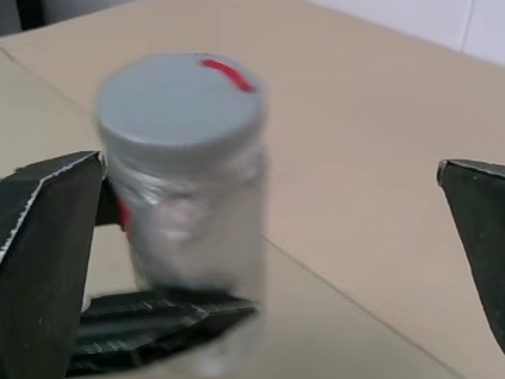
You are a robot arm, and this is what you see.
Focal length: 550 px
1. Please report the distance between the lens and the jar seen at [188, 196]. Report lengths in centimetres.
That's 14.7 centimetres.
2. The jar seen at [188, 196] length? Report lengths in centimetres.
About 6.9 centimetres, I think.
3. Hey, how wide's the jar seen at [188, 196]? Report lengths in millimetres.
42 millimetres wide.
